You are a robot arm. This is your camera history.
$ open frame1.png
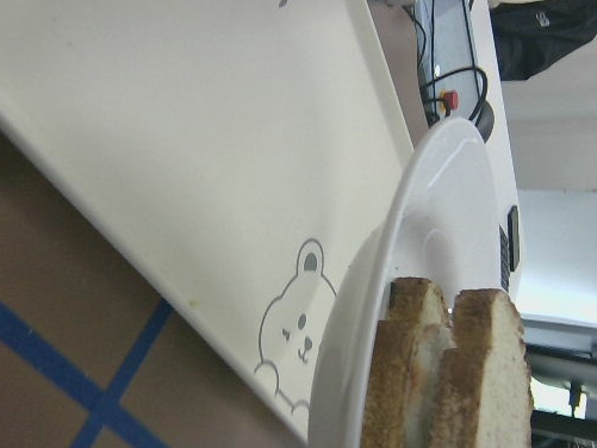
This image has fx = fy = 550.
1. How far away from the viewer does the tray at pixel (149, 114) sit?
22.5 centimetres.
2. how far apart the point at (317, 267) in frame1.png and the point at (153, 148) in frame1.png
13.8 centimetres.
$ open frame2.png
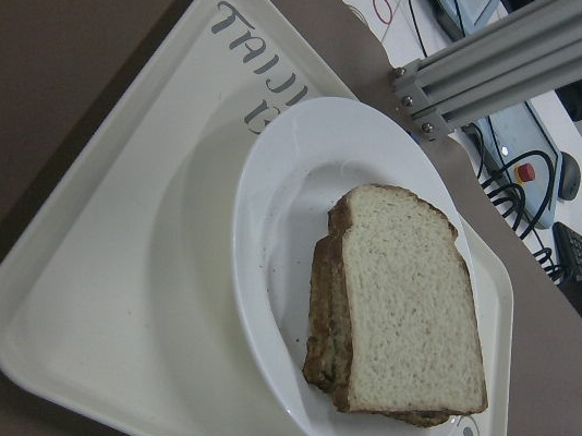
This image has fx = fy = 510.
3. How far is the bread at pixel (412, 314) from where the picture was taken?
29.5 centimetres.
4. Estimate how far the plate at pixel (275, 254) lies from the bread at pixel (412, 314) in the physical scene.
8.9 centimetres.
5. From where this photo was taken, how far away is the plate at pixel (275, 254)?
29.4 centimetres.
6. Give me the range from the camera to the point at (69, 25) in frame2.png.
24.5 centimetres.
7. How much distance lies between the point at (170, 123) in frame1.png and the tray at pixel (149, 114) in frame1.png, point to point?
1.2 centimetres.
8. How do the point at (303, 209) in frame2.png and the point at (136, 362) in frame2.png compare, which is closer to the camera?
The point at (136, 362) in frame2.png.
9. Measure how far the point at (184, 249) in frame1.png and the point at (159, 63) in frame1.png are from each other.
7.9 centimetres.
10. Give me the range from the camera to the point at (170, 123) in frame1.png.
23.5 centimetres.
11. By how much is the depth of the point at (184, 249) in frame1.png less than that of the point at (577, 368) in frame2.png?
32.9 centimetres.
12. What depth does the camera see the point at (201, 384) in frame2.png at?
24.3 centimetres.
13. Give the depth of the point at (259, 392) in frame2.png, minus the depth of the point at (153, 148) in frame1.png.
3.7 centimetres.
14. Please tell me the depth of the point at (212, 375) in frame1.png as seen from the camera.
26.0 centimetres.
